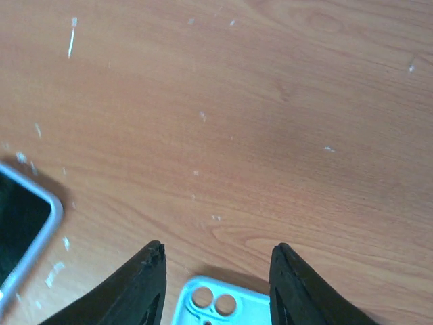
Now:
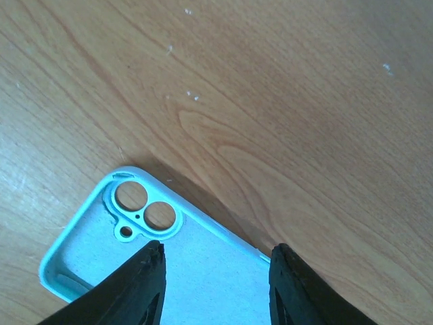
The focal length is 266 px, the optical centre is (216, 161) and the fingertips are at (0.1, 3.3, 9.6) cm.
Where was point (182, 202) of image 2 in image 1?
[236, 288]
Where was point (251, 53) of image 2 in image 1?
[240, 178]
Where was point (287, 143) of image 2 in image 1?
[288, 222]
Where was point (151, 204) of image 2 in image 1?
[216, 298]
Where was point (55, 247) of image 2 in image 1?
out of view
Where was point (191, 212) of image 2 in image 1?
[245, 293]
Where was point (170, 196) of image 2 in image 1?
[227, 287]
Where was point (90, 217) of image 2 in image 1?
[182, 321]
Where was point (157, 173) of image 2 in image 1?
[214, 274]
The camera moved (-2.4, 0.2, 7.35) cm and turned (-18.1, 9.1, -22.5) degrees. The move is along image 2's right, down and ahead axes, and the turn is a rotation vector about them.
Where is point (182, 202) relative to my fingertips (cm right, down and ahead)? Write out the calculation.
In image 1: (236, 288)
Lens distortion: small
Corrected for the turn = (236, 288) rotated by (18.1, -9.1, 22.5) degrees = (164, 189)
Disparity in x = 164 − 182 = -18 px
Pixels from centre = 164 − 216 = -52 px
Depth = (focal length × move right − pixels from centre × move ahead) / disparity = (266 × (-2.4) − (-52) × 7.35) / (-18) = (-638.4 − (-382.2)) / (-18) = -256.2 / (-18) = 14.2 cm
Right of the camera = (x − centre x) × depth / focal length = (182 − 216) × 14.2 / 266 = -1.8 cm
Down from the camera = (y − centre y) × depth / focal length = (202 − 161) × 14.2 / 266 = 2.2 cm
Offset = (right, down, depth) − fingertips = (-1.8, 2.2, 14.2) − (0.1, 3.3, 9.6) = (-1.9, -1.1, 4.6) cm
If I closed now, would that point be between the fingertips? no
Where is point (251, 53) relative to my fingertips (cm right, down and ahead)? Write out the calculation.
In image 1: (240, 178)
Lens distortion: small
Corrected for the turn = (240, 178) rotated by (18.1, -9.1, 22.5) degrees = (207, 94)
Disparity in x = 207 − 251 = -44 px
Pixels from centre = 207 − 216 = -9 px
Depth = (focal length × move right − pixels from centre × move ahead) / disparity = (266 × (-2.4) − (-9) × 7.35) / (-44) = (-638.4 − (-66.15)) / (-44) = -572.25 / (-44) = 13.0 cm
Right of the camera = (x − centre x) × depth / focal length = (251 − 216) × 13.0 / 266 = 1.7 cm
Down from the camera = (y − centre y) × depth / focal length = (53 − 161) × 13.0 / 266 = -5.3 cm
Offset = (right, down, depth) − fingertips = (1.7, -5.3, 13.0) − (0.1, 3.3, 9.6) = (1.6, -8.6, 3.4) cm
If I closed now, would that point be between the fingertips? no
